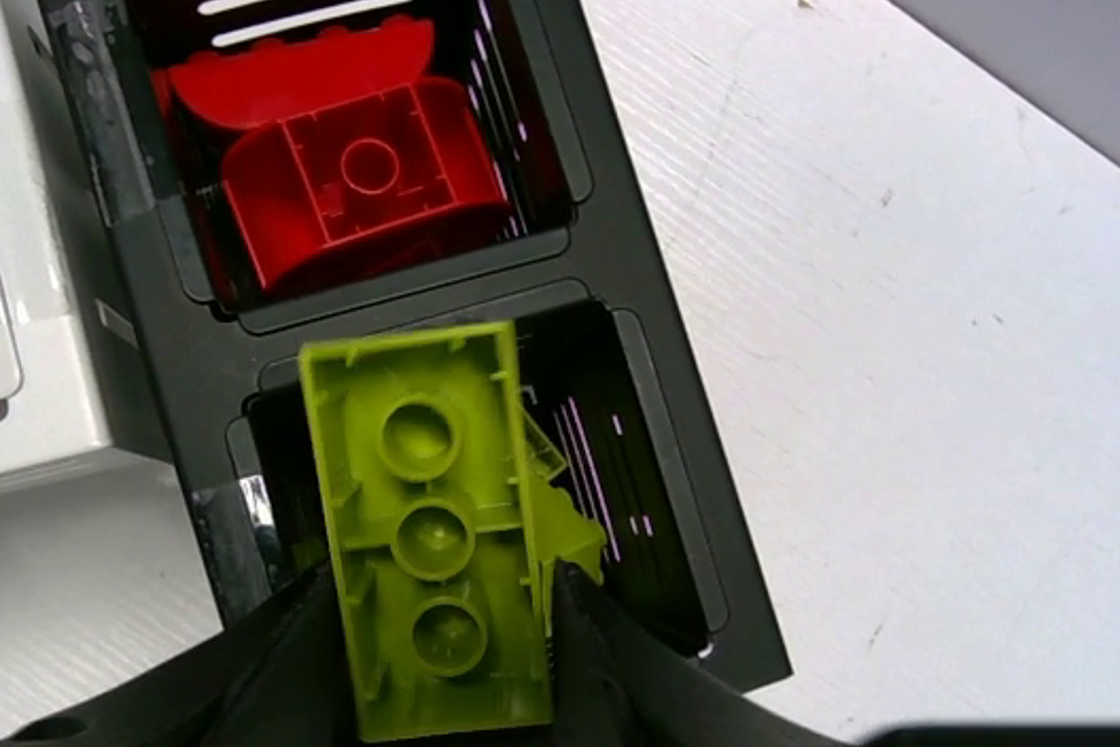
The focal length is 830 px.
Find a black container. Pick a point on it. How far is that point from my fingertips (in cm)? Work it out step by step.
Where the fingertips would meet: pixel (446, 580), depth ≈ 14.9 cm
Black container: pixel (573, 272), depth ≈ 16.9 cm
Forward = object depth - fingertip depth = 16.9 - 14.9 = 2.0 cm
Right of the fingertips ≈ 2.5 cm
Down from the fingertips ≈ -6.0 cm
Distance = √(forward² + right² + down²) = √(2.0² + 2.5² + (-6.0)²) = 6.8 cm
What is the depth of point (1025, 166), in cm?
32.2
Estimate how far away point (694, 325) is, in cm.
30.6
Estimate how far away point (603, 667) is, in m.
0.10
